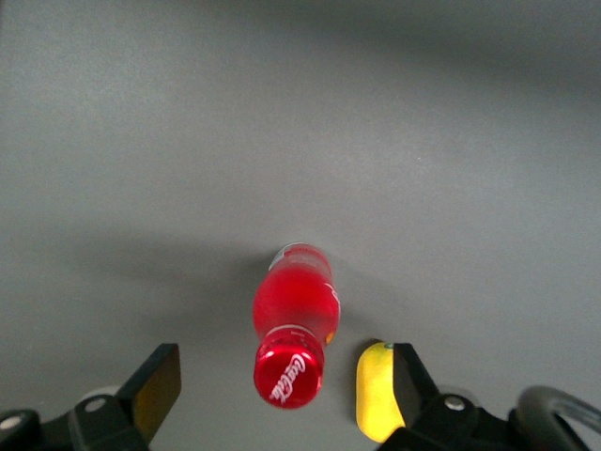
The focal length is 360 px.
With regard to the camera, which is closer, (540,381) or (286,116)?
(286,116)

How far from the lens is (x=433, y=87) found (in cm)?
30.2

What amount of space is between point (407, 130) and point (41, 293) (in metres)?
0.347

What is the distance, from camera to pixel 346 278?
0.316 meters

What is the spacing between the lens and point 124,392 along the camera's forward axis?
10.8 cm

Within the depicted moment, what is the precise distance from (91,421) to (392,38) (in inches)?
12.53

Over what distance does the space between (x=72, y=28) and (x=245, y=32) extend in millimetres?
142

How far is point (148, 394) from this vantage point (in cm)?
11.3

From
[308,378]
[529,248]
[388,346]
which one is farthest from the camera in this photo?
[529,248]

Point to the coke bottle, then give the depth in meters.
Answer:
(292,324), 0.142 meters

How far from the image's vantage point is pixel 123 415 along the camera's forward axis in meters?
0.093

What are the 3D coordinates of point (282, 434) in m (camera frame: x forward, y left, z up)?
(0.328, 0.021, -0.191)

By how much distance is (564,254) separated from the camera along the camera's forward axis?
0.316 meters

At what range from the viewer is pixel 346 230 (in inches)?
12.30

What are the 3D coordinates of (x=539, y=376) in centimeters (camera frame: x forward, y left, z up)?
(32.6, -21.3, -13.7)

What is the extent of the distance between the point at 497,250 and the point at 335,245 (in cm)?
14.2

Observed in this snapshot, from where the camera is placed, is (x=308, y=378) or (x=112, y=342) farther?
(x=112, y=342)

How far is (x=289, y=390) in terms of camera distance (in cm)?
12.8
